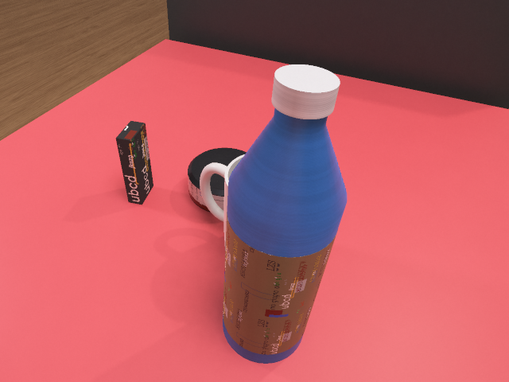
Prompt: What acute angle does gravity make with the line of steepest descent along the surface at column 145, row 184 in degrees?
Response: Around 0 deg.

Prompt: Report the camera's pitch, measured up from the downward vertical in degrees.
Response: Around 49 deg.

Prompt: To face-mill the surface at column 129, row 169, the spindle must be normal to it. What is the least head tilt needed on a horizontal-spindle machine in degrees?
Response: Around 0 deg.

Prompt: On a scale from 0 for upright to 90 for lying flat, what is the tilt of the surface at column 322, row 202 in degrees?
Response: Around 26 deg.

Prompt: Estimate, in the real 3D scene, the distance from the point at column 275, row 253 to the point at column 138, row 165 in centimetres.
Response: Around 22.6 cm.

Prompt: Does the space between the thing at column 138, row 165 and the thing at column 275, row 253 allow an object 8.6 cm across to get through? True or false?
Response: True.

